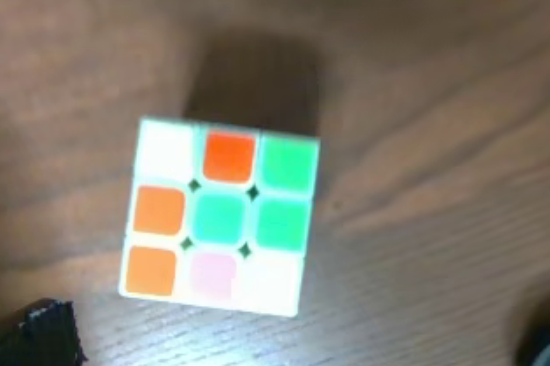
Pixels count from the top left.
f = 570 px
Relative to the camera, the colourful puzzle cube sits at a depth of 0.18 m.
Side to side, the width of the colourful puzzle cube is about 0.05 m.
